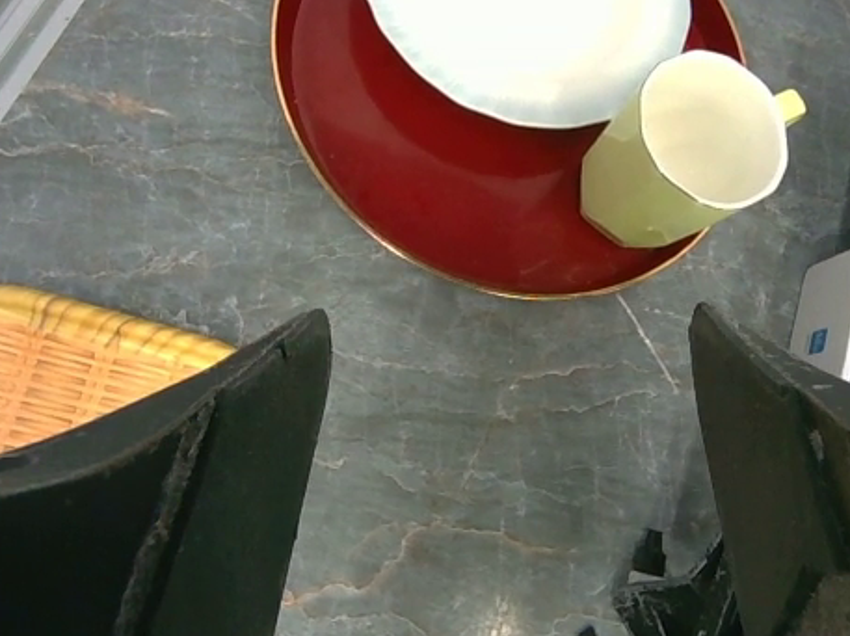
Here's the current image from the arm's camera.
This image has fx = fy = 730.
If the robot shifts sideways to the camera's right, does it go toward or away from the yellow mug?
toward
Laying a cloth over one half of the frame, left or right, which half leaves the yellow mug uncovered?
left
